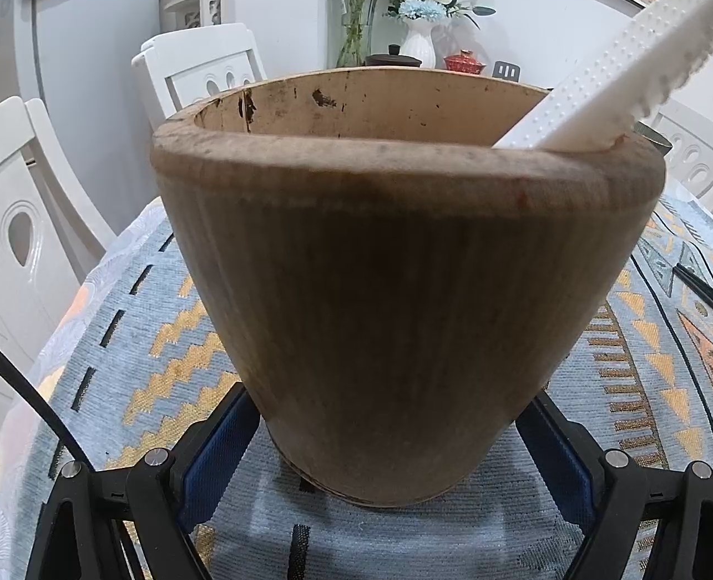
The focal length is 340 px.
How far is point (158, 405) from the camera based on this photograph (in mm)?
146

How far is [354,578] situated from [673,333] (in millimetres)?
253

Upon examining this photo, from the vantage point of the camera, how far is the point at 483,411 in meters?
0.062

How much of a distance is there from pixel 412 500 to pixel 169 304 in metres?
0.173

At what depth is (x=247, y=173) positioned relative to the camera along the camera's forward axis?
0.104 ft

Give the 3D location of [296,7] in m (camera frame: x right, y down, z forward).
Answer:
(-0.156, -0.657, 0.593)

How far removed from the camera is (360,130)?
104mm

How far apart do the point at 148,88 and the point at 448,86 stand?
41.7 cm

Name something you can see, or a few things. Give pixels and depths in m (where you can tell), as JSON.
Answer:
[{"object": "white dotted rice paddle", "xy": [626, 71]}, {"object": "patterned tablecloth", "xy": [127, 354], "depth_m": 0.164}, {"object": "wooden utensil holder", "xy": [410, 276], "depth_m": 0.036}]

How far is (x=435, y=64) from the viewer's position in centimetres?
77.2

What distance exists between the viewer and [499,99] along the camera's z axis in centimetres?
8.8

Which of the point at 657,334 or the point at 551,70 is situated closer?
the point at 657,334

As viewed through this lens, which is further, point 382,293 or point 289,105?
point 289,105

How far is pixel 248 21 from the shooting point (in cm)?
61.6

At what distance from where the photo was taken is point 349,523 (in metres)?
0.111

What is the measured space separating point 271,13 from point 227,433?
2.899 feet

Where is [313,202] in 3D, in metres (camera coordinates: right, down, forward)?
(-0.004, -0.008, 0.032)

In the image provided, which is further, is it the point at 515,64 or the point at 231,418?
the point at 515,64
